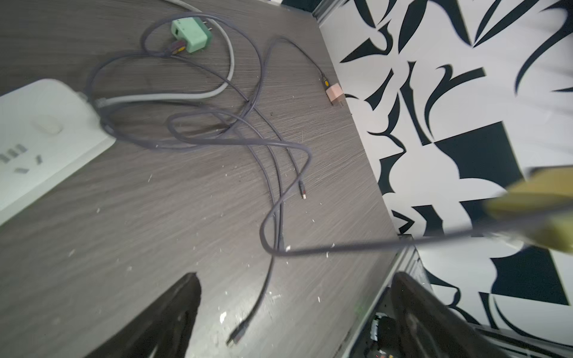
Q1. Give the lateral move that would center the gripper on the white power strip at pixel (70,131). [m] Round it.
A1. Left by 0.22 m

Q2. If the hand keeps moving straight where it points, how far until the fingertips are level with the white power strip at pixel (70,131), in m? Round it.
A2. 0.14 m

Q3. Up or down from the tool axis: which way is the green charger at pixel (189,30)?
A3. Up

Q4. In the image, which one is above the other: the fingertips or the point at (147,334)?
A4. The fingertips

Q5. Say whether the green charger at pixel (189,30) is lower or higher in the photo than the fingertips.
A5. Higher

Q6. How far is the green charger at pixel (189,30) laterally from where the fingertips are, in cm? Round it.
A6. Left by 16 cm

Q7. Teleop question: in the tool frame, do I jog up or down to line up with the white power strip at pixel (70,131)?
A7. Up

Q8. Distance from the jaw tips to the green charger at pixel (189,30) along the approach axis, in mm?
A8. 317 mm

